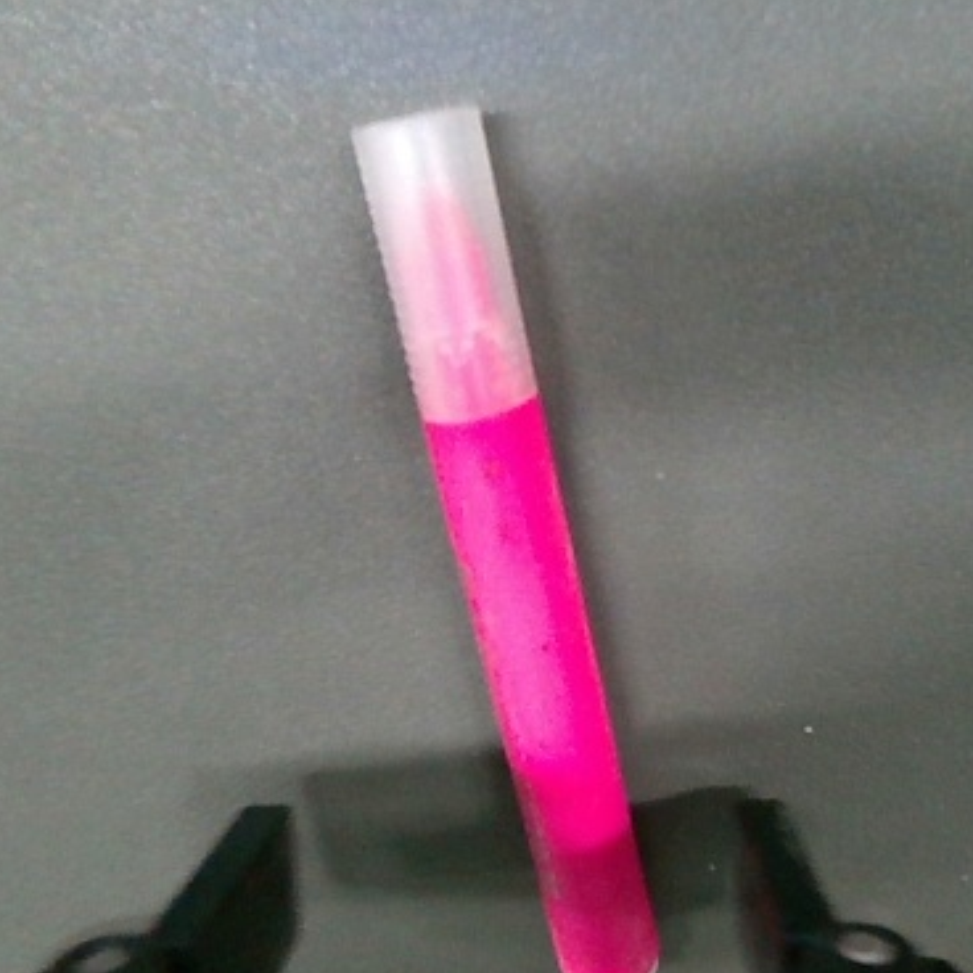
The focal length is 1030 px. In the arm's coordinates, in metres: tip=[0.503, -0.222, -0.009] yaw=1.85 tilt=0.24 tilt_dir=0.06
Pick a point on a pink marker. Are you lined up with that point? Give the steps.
Pink marker: at (424, 162)
Where the gripper would land: (520, 876)
Offset right in the picture ≈ -0.007 m
Offset up in the picture ≈ 0.111 m
Picture right, in the arm's axes = (cos(yaw), sin(yaw)) = (cos(1.85), sin(1.85)) = (-0.276, 0.961)
Picture up, in the arm's axes = (-sin(yaw), cos(yaw)) = (-0.961, -0.276)
Move = offset right × picture right + offset up × picture up = -0.007 × (-0.276, 0.961) + 0.111 × (-0.961, -0.276) = (-0.105, -0.037) m
New position = tip + move = (0.503, -0.222) + (-0.105, -0.037) = (0.398, -0.259) m
Length of the move = √((-0.105)² + (-0.037)²) = 0.111 m
Lined up (within 0.02 m)? 0.111 ≥ 0.02, so no
